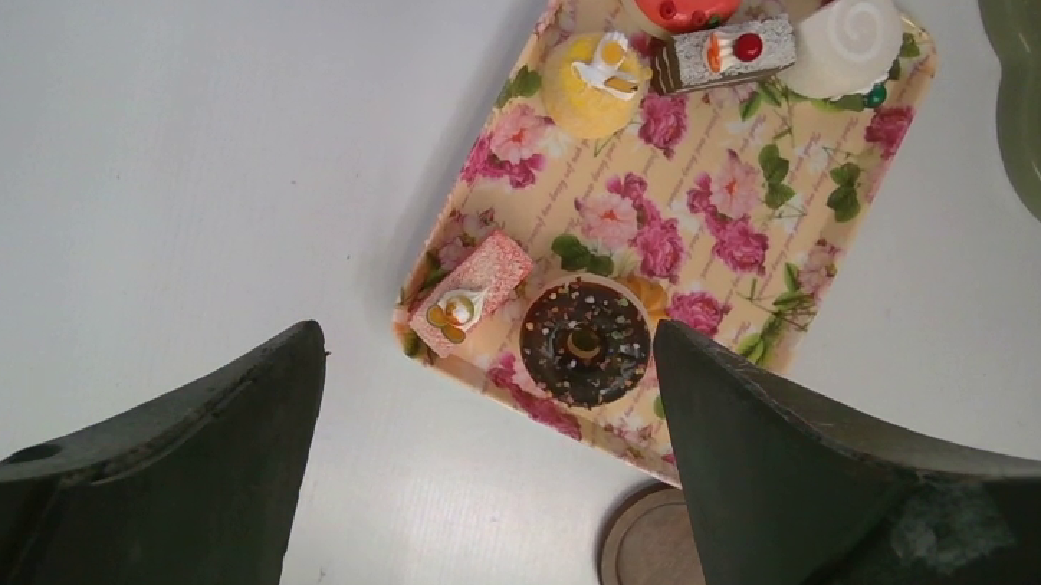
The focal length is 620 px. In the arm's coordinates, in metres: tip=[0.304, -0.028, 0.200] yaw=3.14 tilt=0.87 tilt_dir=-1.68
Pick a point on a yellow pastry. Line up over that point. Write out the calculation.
Yellow pastry: pixel (597, 75)
Going straight down, the gripper lands at: (455, 295)
Error right in the image ~ 0.071 m
Error up in the image ~ 0.106 m
Image right, in the arm's axes = (cos(yaw), sin(yaw)) = (cos(3.14), sin(3.14)) = (-1.000, 0.002)
Image up, in the arm's axes = (-sin(yaw), cos(yaw)) = (-0.002, -1.000)
Move = error right * image right + error up * image up = 0.071 * (-1.000, 0.002) + 0.106 * (-0.002, -1.000) = (-0.071, -0.106) m
New position = tip + move = (0.304, -0.028) + (-0.071, -0.106) = (0.233, -0.134) m
Length of the move = sqrt((-0.071)**2 + (-0.106)**2) = 0.128 m
Lined up before moving (within 0.02 m)? 0.128 >= 0.02, so no
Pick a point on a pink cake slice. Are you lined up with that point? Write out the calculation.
Pink cake slice: pixel (495, 269)
Going straight down, the gripper lands at: (455, 295)
Error right in the image ~ 0.020 m
Error up in the image ~ 0.011 m
Image right, in the arm's axes = (cos(yaw), sin(yaw)) = (cos(3.14), sin(3.14)) = (-1.000, 0.002)
Image up, in the arm's axes = (-sin(yaw), cos(yaw)) = (-0.002, -1.000)
Move = error right * image right + error up * image up = 0.020 * (-1.000, 0.002) + 0.011 * (-0.002, -1.000) = (-0.020, -0.011) m
New position = tip + move = (0.304, -0.028) + (-0.020, -0.011) = (0.284, -0.039) m
Length of the move = sqrt((-0.020)**2 + (-0.011)**2) = 0.023 m
Lined up (within 0.02 m)? 0.023 >= 0.02, so no
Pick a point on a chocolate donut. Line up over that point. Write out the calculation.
Chocolate donut: pixel (584, 337)
Going straight down, the gripper lands at: (455, 295)
Error right in the image ~ 0.064 m
Error up in the image ~ -0.023 m
Image right, in the arm's axes = (cos(yaw), sin(yaw)) = (cos(3.14), sin(3.14)) = (-1.000, 0.002)
Image up, in the arm's axes = (-sin(yaw), cos(yaw)) = (-0.002, -1.000)
Move = error right * image right + error up * image up = 0.064 * (-1.000, 0.002) + (-0.023) * (-0.002, -1.000) = (-0.064, 0.023) m
New position = tip + move = (0.304, -0.028) + (-0.064, 0.023) = (0.240, -0.005) m
Length of the move = sqrt((-0.064)**2 + 0.023**2) = 0.068 m
Lined up before moving (within 0.02 m)? 0.068 >= 0.02, so no
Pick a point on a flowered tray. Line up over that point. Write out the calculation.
Flowered tray: pixel (702, 207)
Going straight down, the gripper lands at: (455, 295)
Error right in the image ~ 0.141 m
Error up in the image ~ 0.044 m
Image right, in the arm's axes = (cos(yaw), sin(yaw)) = (cos(3.14), sin(3.14)) = (-1.000, 0.002)
Image up, in the arm's axes = (-sin(yaw), cos(yaw)) = (-0.002, -1.000)
Move = error right * image right + error up * image up = 0.141 * (-1.000, 0.002) + 0.044 * (-0.002, -1.000) = (-0.141, -0.044) m
New position = tip + move = (0.304, -0.028) + (-0.141, -0.044) = (0.163, -0.072) m
Length of the move = sqrt((-0.141)**2 + (-0.044)**2) = 0.148 m
Lined up before moving (within 0.02 m)? 0.148 >= 0.02, so no
